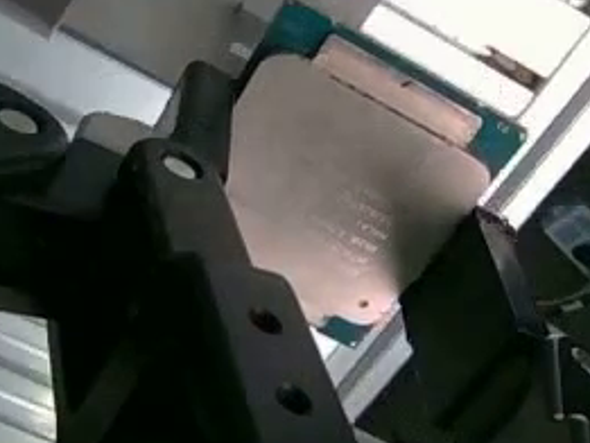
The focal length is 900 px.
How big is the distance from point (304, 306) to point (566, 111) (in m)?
0.274

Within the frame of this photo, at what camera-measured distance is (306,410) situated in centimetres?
8.1

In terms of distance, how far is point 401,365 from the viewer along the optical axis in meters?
0.486

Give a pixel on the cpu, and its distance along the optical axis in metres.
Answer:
(362, 213), 0.151 metres

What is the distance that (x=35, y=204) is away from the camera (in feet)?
0.334

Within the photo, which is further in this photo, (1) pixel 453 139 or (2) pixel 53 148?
(1) pixel 453 139

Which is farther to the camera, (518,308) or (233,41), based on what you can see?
(233,41)

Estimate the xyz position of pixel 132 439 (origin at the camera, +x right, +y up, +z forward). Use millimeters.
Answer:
(-15, -20, 81)

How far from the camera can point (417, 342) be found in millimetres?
152

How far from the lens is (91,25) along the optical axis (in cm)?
37.6

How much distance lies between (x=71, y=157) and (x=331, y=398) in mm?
51

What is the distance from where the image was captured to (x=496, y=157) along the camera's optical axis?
0.482 ft

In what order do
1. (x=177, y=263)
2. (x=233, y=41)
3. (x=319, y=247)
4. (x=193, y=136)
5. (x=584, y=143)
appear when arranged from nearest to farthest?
(x=177, y=263) → (x=193, y=136) → (x=319, y=247) → (x=233, y=41) → (x=584, y=143)

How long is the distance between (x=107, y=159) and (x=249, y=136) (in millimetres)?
31

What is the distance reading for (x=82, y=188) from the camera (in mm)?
110

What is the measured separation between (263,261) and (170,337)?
68 mm

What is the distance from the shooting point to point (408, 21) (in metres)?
0.379

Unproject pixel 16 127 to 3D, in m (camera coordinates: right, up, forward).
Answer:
(-0.033, 0.011, 0.105)
